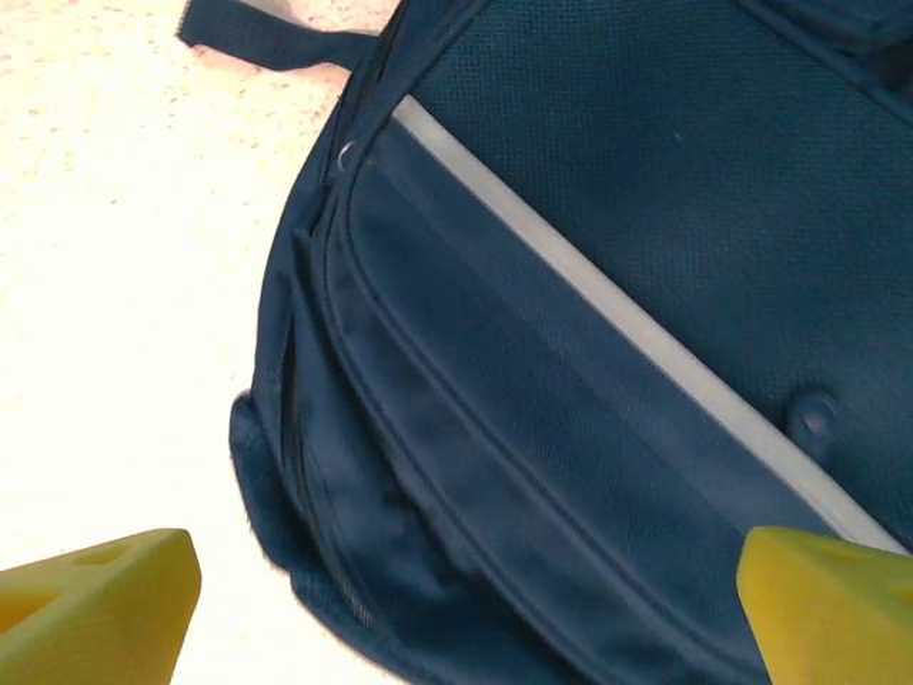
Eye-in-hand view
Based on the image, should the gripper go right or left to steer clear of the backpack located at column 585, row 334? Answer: left
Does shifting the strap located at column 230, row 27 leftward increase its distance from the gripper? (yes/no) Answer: yes
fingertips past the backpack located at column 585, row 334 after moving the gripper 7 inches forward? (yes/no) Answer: yes
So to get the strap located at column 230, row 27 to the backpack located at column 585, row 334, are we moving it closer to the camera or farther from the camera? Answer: closer
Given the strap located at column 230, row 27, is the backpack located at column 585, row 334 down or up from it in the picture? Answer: down
